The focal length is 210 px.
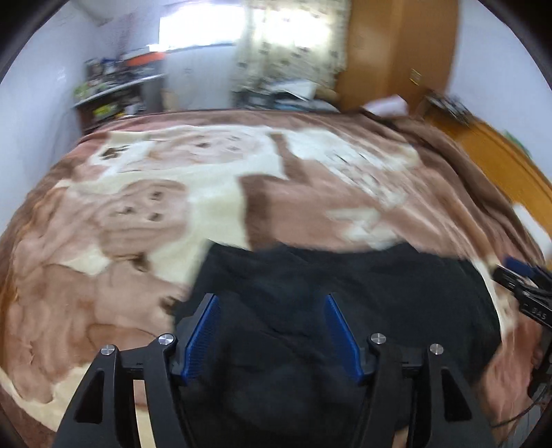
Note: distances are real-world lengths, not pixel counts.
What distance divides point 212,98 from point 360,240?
177.7 cm

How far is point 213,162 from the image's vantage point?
0.550m

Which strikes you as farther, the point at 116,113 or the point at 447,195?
the point at 116,113

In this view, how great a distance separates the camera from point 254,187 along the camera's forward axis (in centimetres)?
46.7

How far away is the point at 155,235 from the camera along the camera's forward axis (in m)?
0.350

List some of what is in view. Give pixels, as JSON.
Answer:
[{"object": "black garment", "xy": [310, 275]}]

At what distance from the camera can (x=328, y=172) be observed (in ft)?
1.857

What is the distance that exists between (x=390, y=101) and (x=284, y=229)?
3.613 ft

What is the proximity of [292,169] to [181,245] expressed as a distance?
35.4 cm

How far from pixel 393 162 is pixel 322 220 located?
520mm

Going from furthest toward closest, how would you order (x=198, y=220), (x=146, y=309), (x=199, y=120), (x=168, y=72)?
(x=168, y=72) → (x=199, y=120) → (x=198, y=220) → (x=146, y=309)

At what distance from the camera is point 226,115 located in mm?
840

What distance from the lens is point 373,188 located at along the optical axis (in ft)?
1.758

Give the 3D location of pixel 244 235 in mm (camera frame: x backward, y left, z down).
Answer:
(-386, 53, -11)

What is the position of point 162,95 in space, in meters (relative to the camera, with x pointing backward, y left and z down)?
(-1.251, 0.901, -1.185)

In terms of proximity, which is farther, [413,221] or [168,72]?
[168,72]

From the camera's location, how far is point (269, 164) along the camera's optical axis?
1.825 ft

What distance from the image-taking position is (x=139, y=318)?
0.857ft
